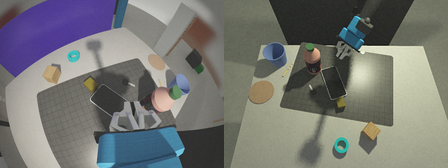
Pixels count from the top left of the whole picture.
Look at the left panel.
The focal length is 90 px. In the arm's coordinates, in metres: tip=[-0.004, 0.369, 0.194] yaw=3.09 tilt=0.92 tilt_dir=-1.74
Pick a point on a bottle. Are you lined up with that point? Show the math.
Bottle: at (161, 99)
Where the gripper would land if it went straight down: (115, 114)
Gap right in the picture ≈ 0.086 m
Gap up in the picture ≈ 0.019 m
Picture right, in the arm's axes = (cos(yaw), sin(yaw)) = (cos(3.09), sin(3.09)) = (-0.999, 0.052)
Picture up, in the arm's axes = (-sin(yaw), cos(yaw)) = (-0.052, -0.999)
Move = gap right × picture right + gap up × picture up = 0.086 × (-0.999, 0.052) + 0.019 × (-0.052, -0.999) = (-0.087, -0.015) m
Goal = tip + move = (-0.004, 0.369) + (-0.087, -0.015) = (-0.091, 0.354) m
Distance to move = √((-0.087)² + (-0.015)²) = 0.088 m
Lined up (within 0.02 m)? 0.088 ≥ 0.02, so no
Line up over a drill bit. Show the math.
Drill bit: at (160, 83)
Where the gripper would land if it went straight down: (115, 114)
Gap right in the picture ≈ 0.197 m
Gap up in the picture ≈ 0.122 m
Picture right, in the arm's axes = (cos(yaw), sin(yaw)) = (cos(3.09), sin(3.09)) = (-0.999, 0.052)
Picture up, in the arm's axes = (-sin(yaw), cos(yaw)) = (-0.052, -0.999)
Move = gap right × picture right + gap up × picture up = 0.197 × (-0.999, 0.052) + 0.122 × (-0.052, -0.999) = (-0.203, -0.112) m
Goal = tip + move = (-0.004, 0.369) + (-0.203, -0.112) = (-0.207, 0.257) m
Distance to move = √((-0.203)² + (-0.112)²) = 0.232 m
Lined up already (within 0.02 m)? 0.232 ≥ 0.02, so no
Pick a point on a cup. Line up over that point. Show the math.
Cup: at (181, 83)
Where the gripper would land if it went straight down: (115, 114)
Gap right in the picture ≈ 0.295 m
Gap up in the picture ≈ 0.109 m
Picture right, in the arm's axes = (cos(yaw), sin(yaw)) = (cos(3.09), sin(3.09)) = (-0.999, 0.052)
Picture up, in the arm's axes = (-sin(yaw), cos(yaw)) = (-0.052, -0.999)
Move = gap right × picture right + gap up × picture up = 0.295 × (-0.999, 0.052) + 0.109 × (-0.052, -0.999) = (-0.300, -0.094) m
Goal = tip + move = (-0.004, 0.369) + (-0.300, -0.094) = (-0.304, 0.275) m
Distance to move = √((-0.300)² + (-0.094)²) = 0.314 m
Lined up already (within 0.02 m)? 0.314 ≥ 0.02, so no
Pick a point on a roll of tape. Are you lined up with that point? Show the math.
Roll of tape: at (72, 54)
Where the gripper would land if it went straight down: (115, 114)
Gap right in the picture ≈ -0.180 m
Gap up in the picture ≈ 0.233 m
Picture right, in the arm's axes = (cos(yaw), sin(yaw)) = (cos(3.09), sin(3.09)) = (-0.999, 0.052)
Picture up, in the arm's axes = (-sin(yaw), cos(yaw)) = (-0.052, -0.999)
Move = gap right × picture right + gap up × picture up = -0.180 × (-0.999, 0.052) + 0.233 × (-0.052, -0.999) = (0.168, -0.242) m
Goal = tip + move = (-0.004, 0.369) + (0.168, -0.242) = (0.164, 0.127) m
Distance to move = √(0.168² + (-0.242)²) = 0.295 m
Lined up (within 0.02 m)? 0.295 ≥ 0.02, so no
